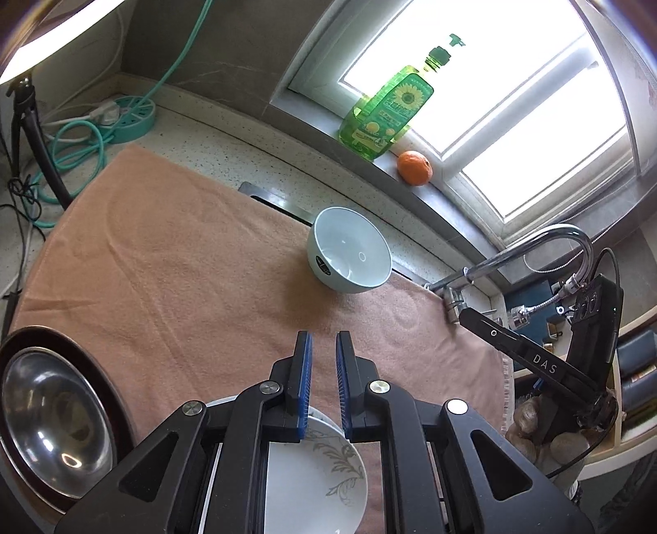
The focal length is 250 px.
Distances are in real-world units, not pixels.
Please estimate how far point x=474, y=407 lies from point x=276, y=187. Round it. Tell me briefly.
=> Roughly 21 inches.
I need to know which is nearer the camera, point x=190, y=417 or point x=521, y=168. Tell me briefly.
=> Point x=190, y=417, I think.
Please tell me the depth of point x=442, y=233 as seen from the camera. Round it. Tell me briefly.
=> 21 inches from the camera.
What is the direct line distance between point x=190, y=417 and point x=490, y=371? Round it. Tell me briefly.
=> About 23 inches.
